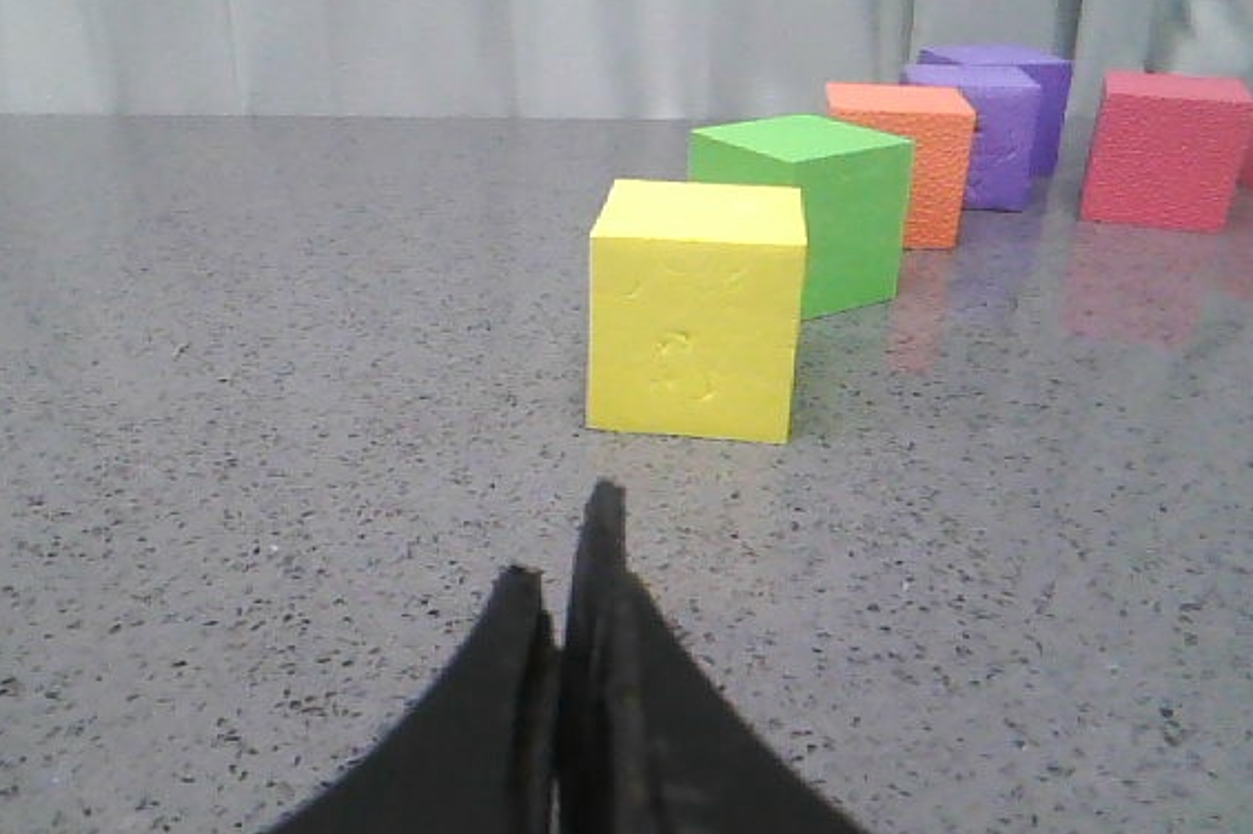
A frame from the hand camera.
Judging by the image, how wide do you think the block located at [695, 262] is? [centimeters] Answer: Somewhere near 5.9 cm.
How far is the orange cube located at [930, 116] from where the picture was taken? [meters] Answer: Its depth is about 0.460 m.
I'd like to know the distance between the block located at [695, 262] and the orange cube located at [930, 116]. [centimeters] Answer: approx 21.2 cm
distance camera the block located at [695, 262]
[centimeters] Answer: Close to 30.2 cm.
